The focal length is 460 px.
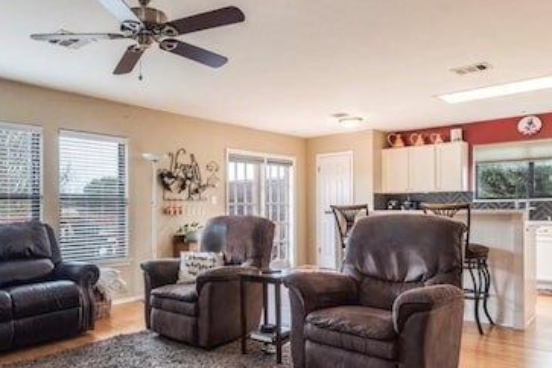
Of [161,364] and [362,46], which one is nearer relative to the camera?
[161,364]

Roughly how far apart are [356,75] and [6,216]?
12.4 feet

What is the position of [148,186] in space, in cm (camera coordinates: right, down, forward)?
(-165, 3, 570)

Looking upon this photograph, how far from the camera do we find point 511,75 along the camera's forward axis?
4.85 m

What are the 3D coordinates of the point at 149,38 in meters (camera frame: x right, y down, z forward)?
(-0.76, -0.87, 2.69)

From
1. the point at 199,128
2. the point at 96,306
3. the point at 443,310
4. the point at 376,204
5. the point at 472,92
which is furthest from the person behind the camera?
the point at 376,204

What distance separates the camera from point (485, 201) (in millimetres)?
7476

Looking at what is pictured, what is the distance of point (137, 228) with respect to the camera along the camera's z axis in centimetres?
554

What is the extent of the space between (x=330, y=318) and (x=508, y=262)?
2506 mm

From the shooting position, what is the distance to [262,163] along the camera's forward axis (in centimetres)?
767

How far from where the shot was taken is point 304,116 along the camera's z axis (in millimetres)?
6593

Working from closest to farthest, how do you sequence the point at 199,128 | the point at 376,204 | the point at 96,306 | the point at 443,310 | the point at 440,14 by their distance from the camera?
1. the point at 443,310
2. the point at 440,14
3. the point at 96,306
4. the point at 199,128
5. the point at 376,204

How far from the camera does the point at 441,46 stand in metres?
3.93

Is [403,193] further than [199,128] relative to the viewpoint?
Yes

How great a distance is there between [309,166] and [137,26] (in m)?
6.21

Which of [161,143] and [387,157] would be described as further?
[387,157]

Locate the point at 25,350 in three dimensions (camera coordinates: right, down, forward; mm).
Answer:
(-2037, 1355, 3441)

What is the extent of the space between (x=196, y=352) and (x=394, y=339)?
158cm

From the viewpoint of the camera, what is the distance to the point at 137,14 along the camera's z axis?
2.52 metres

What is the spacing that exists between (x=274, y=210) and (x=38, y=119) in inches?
169

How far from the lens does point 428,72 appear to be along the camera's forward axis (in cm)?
466

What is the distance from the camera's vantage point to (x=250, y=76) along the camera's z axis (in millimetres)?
4536

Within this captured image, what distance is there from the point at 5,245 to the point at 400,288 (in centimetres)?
333
